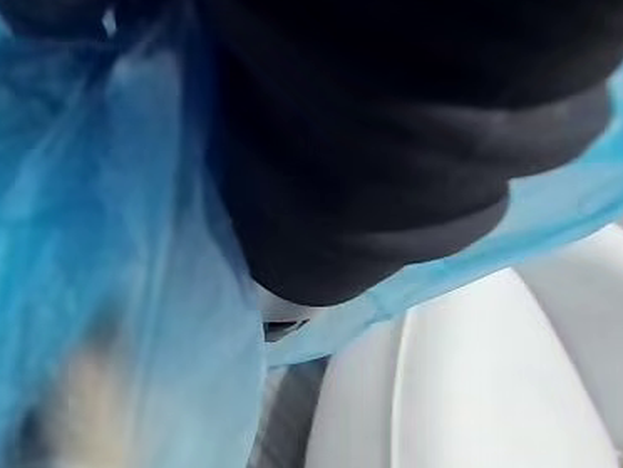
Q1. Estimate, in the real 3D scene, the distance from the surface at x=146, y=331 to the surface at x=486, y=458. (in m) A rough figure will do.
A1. 0.56m.

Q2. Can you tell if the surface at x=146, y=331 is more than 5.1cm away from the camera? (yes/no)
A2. Yes.

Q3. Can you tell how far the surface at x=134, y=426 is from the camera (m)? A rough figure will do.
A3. 0.08m.

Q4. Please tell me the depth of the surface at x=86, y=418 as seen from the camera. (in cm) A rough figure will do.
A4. 8cm.

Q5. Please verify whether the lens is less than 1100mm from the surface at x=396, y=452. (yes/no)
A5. Yes.

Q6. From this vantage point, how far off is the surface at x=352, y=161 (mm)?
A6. 60mm.

